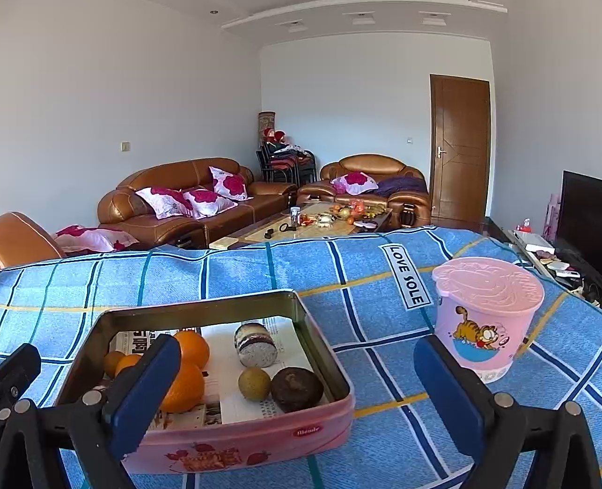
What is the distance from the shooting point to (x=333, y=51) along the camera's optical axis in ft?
11.867

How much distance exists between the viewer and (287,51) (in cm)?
383.8

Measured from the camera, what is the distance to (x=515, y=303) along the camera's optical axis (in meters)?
0.167

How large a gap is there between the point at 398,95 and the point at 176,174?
3106mm

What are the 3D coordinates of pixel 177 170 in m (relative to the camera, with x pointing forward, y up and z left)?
(2.630, 0.748, 1.229)

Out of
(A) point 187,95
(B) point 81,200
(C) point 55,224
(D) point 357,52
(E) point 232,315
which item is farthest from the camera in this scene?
(D) point 357,52

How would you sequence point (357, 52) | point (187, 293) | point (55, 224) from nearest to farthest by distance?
point (187, 293) → point (55, 224) → point (357, 52)

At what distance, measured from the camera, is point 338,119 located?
154.44 inches

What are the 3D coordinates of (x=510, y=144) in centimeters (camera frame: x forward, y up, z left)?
(266.3, 124.0, -254.8)

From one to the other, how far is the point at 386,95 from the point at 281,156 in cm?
175.8

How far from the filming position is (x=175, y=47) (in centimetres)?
246.5

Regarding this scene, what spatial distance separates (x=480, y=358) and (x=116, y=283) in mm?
383

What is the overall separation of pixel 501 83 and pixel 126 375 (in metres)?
4.347

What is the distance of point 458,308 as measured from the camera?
191 millimetres

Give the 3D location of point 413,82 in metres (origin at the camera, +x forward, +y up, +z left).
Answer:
(3.382, 2.306, -1.595)

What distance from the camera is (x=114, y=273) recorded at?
0.300 m

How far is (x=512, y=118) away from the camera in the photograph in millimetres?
2502

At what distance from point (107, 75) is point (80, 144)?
0.714 meters

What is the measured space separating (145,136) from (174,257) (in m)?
2.748

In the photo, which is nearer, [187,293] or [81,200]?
[187,293]

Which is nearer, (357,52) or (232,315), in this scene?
(232,315)

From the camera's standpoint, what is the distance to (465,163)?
3.478 m

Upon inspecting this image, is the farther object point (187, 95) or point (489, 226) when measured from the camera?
point (489, 226)
